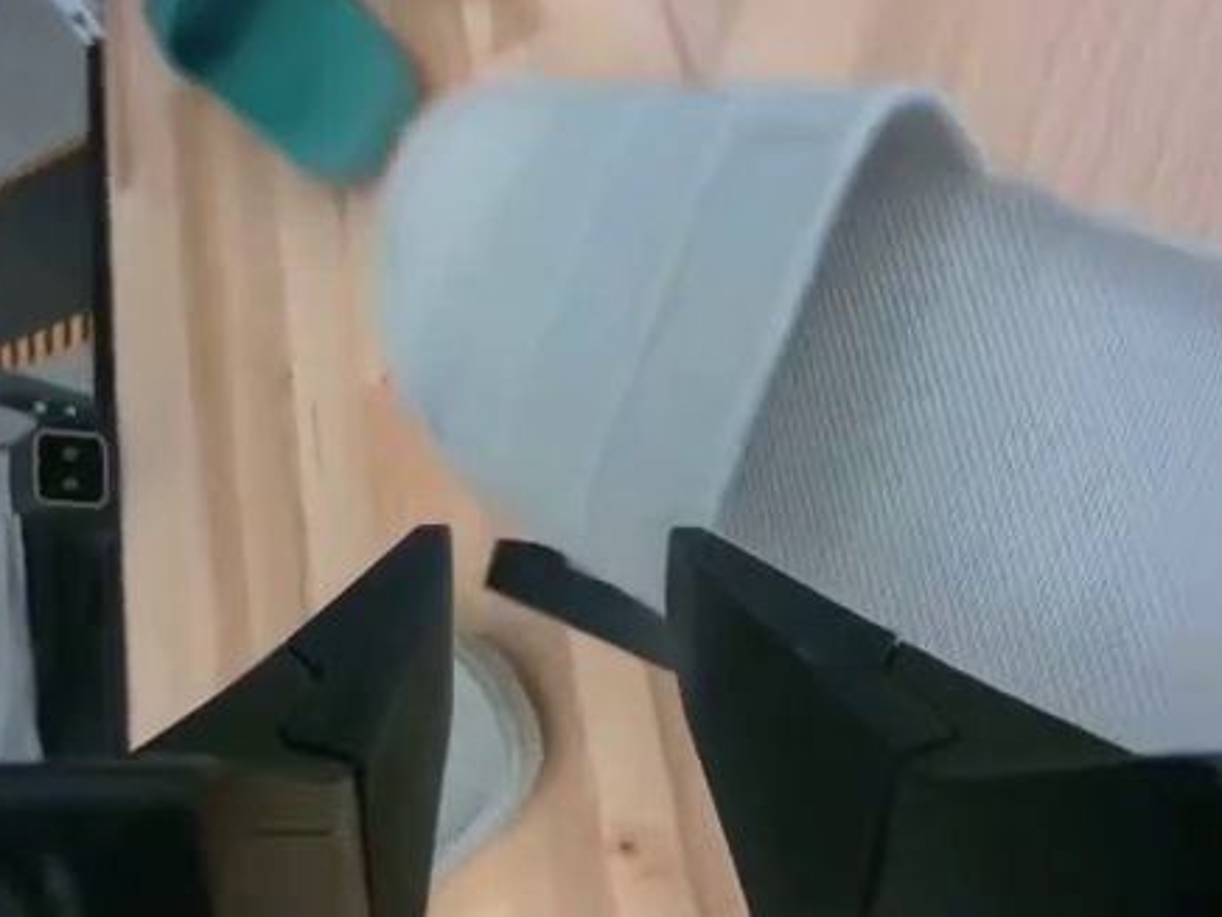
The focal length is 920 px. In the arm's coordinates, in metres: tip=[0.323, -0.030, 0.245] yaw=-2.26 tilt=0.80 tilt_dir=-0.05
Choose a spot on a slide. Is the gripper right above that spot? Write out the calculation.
Slide: pixel (724, 329)
Going straight down, the gripper lands at: (901, 611)
Offset right in the picture: about 0.005 m, ignoring height (the point only appears left of the landing spot because of the viewpoint)
Offset up in the picture: about 0.041 m
Picture right, in the arm's axes = (cos(yaw), sin(yaw)) = (cos(-2.26), sin(-2.26)) = (-0.636, -0.772)
Picture up, in the arm's axes = (-sin(yaw), cos(yaw)) = (0.772, -0.636)
Move = offset right * picture right + offset up * picture up = 0.005 * (-0.636, -0.772) + 0.041 * (0.772, -0.636) = (0.028, -0.030) m
Goal = tip + move = (0.323, -0.030) + (0.028, -0.030) = (0.351, -0.060) m
Distance to move = sqrt(0.028^2 + (-0.030)^2) = 0.041 m
Lined up (within 0.02 m)? 0.041 >= 0.02, so no
